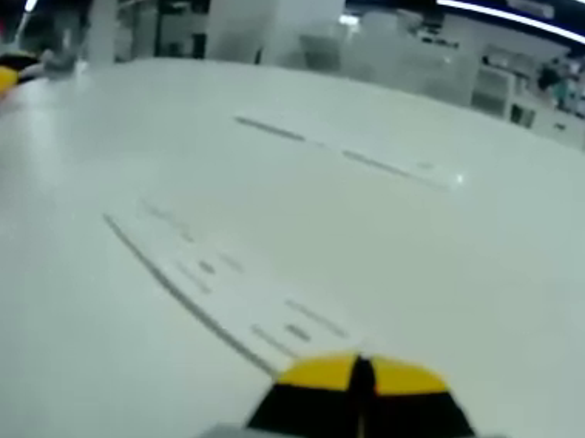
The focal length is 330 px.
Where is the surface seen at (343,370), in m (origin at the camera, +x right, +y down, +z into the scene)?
(0.014, 0.048, 0.094)

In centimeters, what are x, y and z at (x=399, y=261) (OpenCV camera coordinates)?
(6.0, 2.5, 17.8)

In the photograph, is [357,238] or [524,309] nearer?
[524,309]

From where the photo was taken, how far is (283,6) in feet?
8.687

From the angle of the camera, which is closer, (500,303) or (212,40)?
(500,303)

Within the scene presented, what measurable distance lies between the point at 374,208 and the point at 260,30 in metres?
3.220

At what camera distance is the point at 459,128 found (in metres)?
0.518

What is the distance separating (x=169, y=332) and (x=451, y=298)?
138mm

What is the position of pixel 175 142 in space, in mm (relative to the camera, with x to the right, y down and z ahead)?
(-129, -79, 328)

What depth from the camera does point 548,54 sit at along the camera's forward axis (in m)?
3.285

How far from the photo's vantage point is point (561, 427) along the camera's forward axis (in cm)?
7.5

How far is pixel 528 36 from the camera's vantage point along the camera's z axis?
11.137 feet

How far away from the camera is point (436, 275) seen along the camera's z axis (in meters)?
0.167

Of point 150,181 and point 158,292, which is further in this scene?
point 150,181

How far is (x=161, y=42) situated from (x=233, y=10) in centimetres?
237.6

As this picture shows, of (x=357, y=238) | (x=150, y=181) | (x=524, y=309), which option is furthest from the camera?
(x=150, y=181)

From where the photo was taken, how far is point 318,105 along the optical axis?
1.780 ft

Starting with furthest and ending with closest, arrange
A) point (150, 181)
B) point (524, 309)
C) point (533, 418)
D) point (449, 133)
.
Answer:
point (449, 133)
point (150, 181)
point (524, 309)
point (533, 418)

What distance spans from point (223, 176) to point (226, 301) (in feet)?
0.454

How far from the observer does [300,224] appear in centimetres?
20.7

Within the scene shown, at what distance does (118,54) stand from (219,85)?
5225 millimetres

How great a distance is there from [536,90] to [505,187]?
16.956 feet

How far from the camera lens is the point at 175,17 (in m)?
4.238
